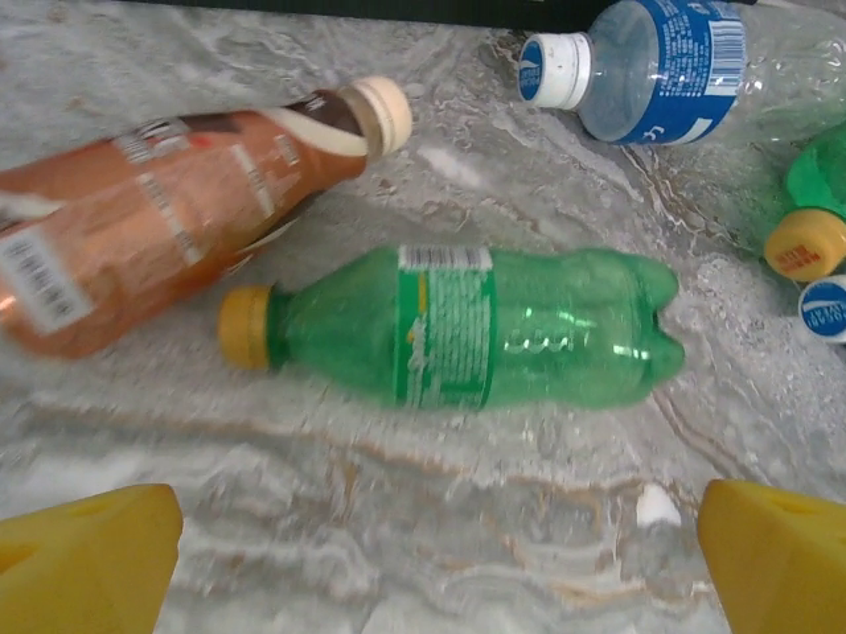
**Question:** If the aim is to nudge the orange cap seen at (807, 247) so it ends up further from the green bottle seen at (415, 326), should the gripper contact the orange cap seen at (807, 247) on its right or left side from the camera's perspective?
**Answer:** Left

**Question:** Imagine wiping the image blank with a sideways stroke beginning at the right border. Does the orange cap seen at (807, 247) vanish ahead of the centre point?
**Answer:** Yes

